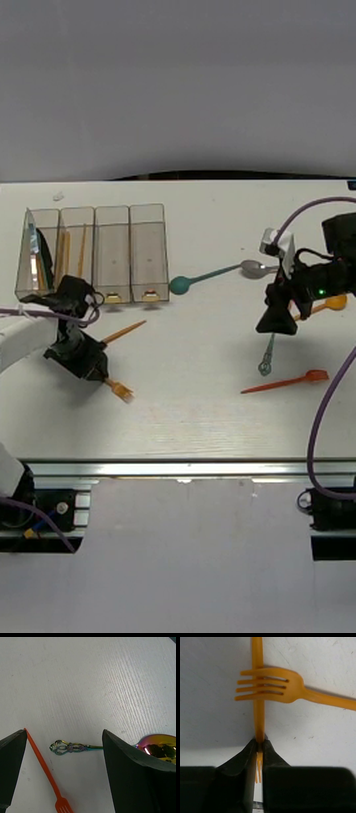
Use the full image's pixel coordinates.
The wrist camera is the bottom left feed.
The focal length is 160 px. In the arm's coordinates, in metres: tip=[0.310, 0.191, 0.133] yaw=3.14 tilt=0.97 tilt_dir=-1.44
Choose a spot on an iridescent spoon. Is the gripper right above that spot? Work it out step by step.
Iridescent spoon: at (163, 747)
Going straight down, the gripper lands at: (81, 731)
Error right in the picture ≈ 0.117 m
Error up in the picture ≈ -0.021 m
Picture right, in the arm's axes = (cos(yaw), sin(yaw)) = (cos(3.14), sin(3.14)) = (-1.000, 0.002)
Picture up, in the arm's axes = (-sin(yaw), cos(yaw)) = (-0.002, -1.000)
Move = error right × picture right + error up × picture up = 0.117 × (-1.000, 0.002) + (-0.021) × (-0.002, -1.000) = (-0.117, 0.021) m
Goal = tip + move = (0.310, 0.191) + (-0.117, 0.021) = (0.193, 0.212) m
Distance to move = √((-0.117)² + 0.021²) = 0.119 m
Lined up (within 0.02 m)? 0.119 ≥ 0.02, so no
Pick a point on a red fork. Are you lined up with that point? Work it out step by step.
Red fork: at (41, 765)
Going straight down, the gripper lands at: (81, 731)
Error right in the picture ≈ -0.068 m
Error up in the picture ≈ -0.059 m
Picture right, in the arm's axes = (cos(yaw), sin(yaw)) = (cos(3.14), sin(3.14)) = (-1.000, 0.002)
Picture up, in the arm's axes = (-sin(yaw), cos(yaw)) = (-0.002, -1.000)
Move = error right × picture right + error up × picture up = -0.068 × (-1.000, 0.002) + (-0.059) × (-0.002, -1.000) = (0.068, 0.059) m
Goal = tip + move = (0.310, 0.191) + (0.068, 0.059) = (0.378, 0.250) m
Distance to move = √(0.068² + 0.059²) = 0.090 m
Lined up (within 0.02 m)? 0.090 ≥ 0.02, so no
